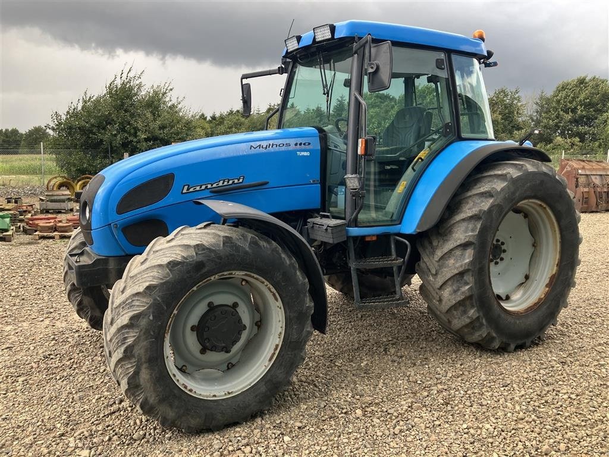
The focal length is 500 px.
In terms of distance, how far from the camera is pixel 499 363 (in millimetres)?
3789

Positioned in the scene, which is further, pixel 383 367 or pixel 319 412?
pixel 383 367

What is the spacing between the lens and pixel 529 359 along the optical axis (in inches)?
152

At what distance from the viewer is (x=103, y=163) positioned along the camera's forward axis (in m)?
18.3

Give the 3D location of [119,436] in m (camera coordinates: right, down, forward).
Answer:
(-1.06, 1.19, 2.86)

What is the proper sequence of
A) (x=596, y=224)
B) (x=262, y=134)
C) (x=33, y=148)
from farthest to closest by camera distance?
1. (x=33, y=148)
2. (x=596, y=224)
3. (x=262, y=134)

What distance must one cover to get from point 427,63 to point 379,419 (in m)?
2.75

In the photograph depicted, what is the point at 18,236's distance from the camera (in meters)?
9.58

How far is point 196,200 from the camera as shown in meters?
3.36

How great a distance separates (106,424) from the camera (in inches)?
117

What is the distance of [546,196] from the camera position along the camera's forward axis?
161 inches

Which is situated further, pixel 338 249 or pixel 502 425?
pixel 338 249

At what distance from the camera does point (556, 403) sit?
3174 millimetres

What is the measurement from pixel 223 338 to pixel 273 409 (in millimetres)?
564

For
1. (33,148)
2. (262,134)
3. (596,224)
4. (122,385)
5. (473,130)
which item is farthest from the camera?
(33,148)

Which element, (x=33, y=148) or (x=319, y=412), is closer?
(x=319, y=412)

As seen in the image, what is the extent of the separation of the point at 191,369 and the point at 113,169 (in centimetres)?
147

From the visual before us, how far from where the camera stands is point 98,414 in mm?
3098

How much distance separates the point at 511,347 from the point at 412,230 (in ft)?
4.23

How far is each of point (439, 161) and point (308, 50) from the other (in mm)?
1372

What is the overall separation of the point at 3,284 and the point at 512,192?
5807 millimetres

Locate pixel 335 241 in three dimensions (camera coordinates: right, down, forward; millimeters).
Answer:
(220, 90, 3520)

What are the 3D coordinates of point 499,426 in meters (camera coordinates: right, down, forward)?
(1.15, 1.16, 2.94)
